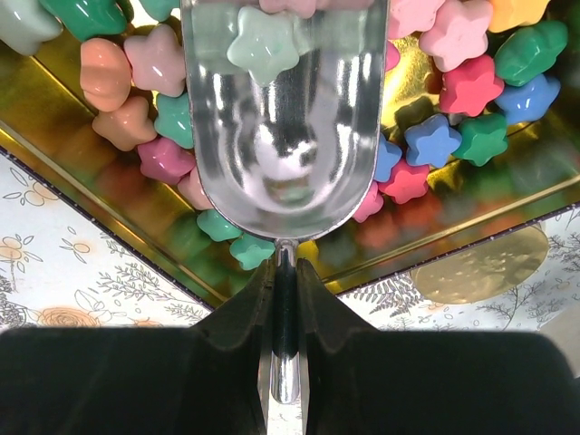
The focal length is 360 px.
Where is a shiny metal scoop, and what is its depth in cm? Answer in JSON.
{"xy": [286, 147], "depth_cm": 10.8}
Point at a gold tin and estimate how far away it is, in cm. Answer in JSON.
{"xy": [472, 203], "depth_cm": 16.4}
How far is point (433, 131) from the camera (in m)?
0.143
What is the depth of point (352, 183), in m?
0.110
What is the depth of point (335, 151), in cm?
10.7
